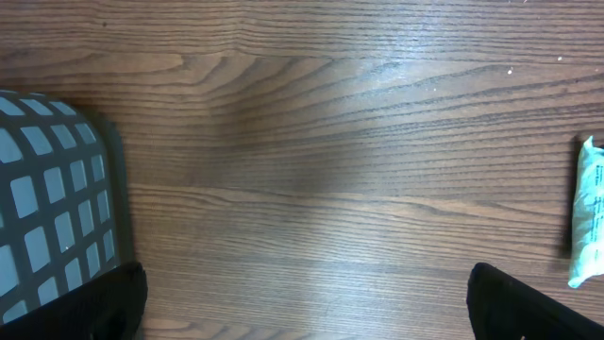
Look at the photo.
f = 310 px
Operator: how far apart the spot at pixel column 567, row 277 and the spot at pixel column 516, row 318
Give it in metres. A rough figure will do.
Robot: about 0.32 m
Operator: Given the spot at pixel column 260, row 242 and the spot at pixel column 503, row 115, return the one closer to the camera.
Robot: the spot at pixel column 503, row 115
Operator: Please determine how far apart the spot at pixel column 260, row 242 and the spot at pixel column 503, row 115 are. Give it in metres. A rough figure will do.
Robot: about 0.25 m
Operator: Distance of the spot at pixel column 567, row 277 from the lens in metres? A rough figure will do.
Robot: about 0.29 m
